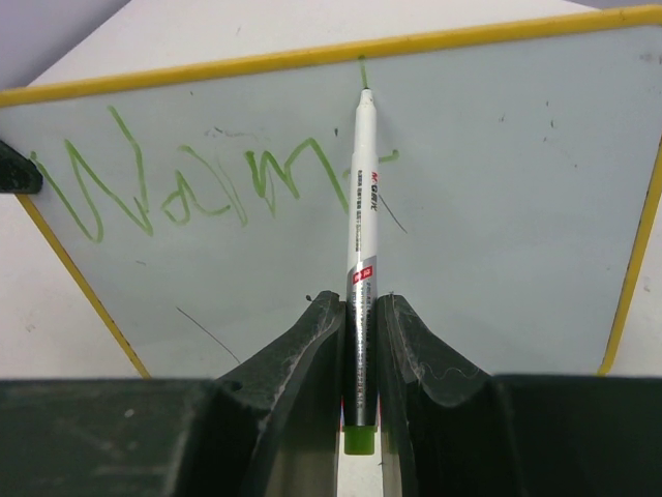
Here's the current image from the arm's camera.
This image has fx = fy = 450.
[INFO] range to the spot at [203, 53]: 53.6 cm
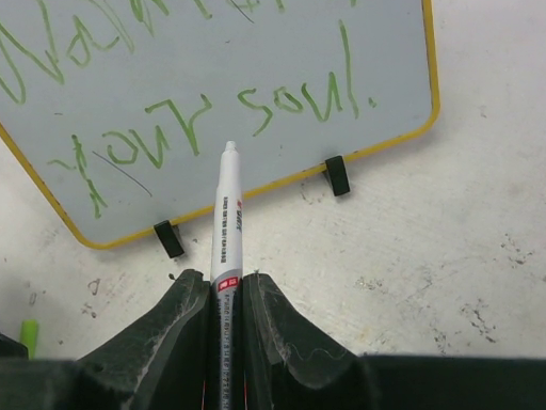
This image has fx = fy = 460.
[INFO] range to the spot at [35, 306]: 37.9 cm
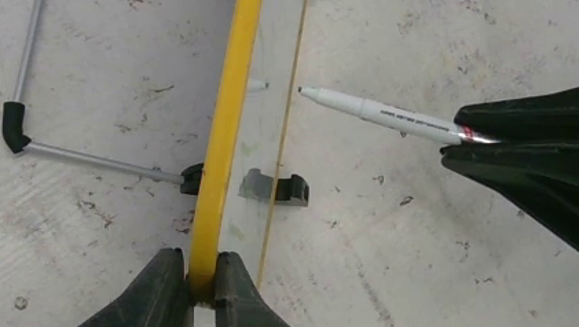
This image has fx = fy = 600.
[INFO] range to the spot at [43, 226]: 29.8 cm
